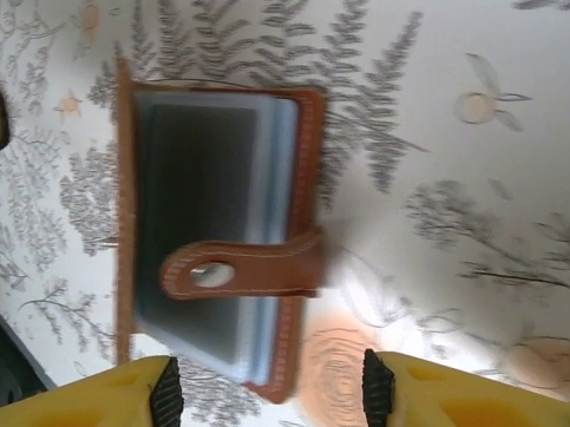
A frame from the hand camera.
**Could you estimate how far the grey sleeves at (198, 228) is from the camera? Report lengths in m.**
About 0.162 metres

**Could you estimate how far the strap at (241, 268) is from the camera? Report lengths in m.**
About 0.119 metres

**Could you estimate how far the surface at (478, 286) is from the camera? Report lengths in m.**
About 0.121 metres

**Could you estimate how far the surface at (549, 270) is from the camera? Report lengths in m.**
About 0.111 metres

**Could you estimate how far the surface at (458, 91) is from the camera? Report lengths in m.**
About 0.119 metres

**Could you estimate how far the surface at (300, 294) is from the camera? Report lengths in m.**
About 0.138 metres

